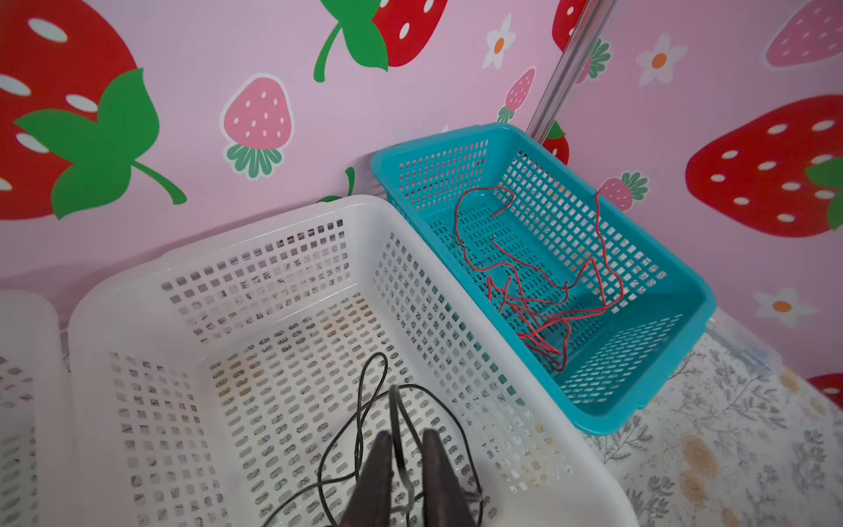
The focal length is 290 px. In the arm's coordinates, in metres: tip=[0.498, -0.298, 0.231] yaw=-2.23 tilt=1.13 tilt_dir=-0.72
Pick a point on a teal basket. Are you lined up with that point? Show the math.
Teal basket: at (628, 348)
Where the gripper would land if lowered straight down: (374, 496)
Offset right in the image ≈ 0.266 m
Offset up in the image ≈ 0.121 m
Image right, in the arm's axes = (cos(yaw), sin(yaw)) = (cos(-2.23), sin(-2.23)) = (-0.612, -0.790)
Image up, in the arm's axes = (-sin(yaw), cos(yaw)) = (0.790, -0.612)
Move = offset right · image right + offset up · image up = 0.266 · (-0.612, -0.790) + 0.121 · (0.790, -0.612) = (-0.067, -0.284) m
Goal = tip + move = (0.498, -0.298) + (-0.067, -0.284) = (0.431, -0.582) m
Distance to move = √((-0.067)² + (-0.284)²) = 0.292 m
Lined up (within 0.02 m)? 0.292 ≥ 0.02, so no
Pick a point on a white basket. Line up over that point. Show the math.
White basket: at (224, 341)
Where the gripper would land if lowered straight down: (374, 496)
Offset right in the image ≈ -0.161 m
Offset up in the image ≈ 0.121 m
Image right, in the arm's axes = (cos(yaw), sin(yaw)) = (cos(-2.23), sin(-2.23)) = (-0.612, -0.790)
Image up, in the arm's axes = (-sin(yaw), cos(yaw)) = (0.790, -0.612)
Move = offset right · image right + offset up · image up = -0.161 · (-0.612, -0.790) + 0.121 · (0.790, -0.612) = (0.194, 0.053) m
Goal = tip + move = (0.498, -0.298) + (0.194, 0.053) = (0.692, -0.245) m
Distance to move = √(0.194² + 0.053²) = 0.201 m
Lined up to begin with (within 0.02 m)? 0.201 ≥ 0.02, so no
